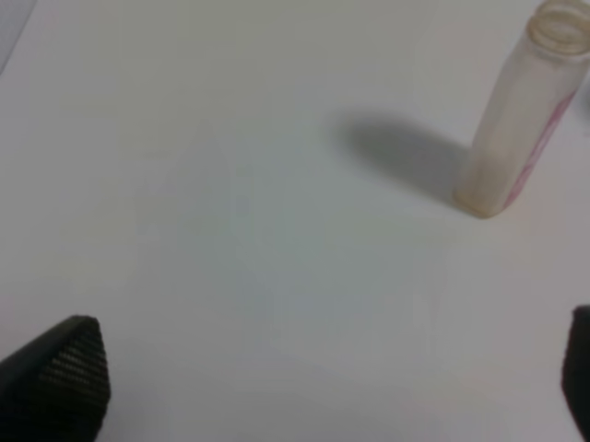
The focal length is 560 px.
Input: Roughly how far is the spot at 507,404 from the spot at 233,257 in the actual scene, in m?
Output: 0.201 m
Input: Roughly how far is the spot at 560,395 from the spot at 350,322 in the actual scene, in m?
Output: 0.133 m
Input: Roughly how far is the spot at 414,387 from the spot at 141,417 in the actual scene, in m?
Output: 0.163 m
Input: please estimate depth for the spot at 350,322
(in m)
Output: 0.371 m
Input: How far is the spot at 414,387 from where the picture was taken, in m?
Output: 0.344 m
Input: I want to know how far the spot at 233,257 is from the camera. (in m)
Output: 0.403 m
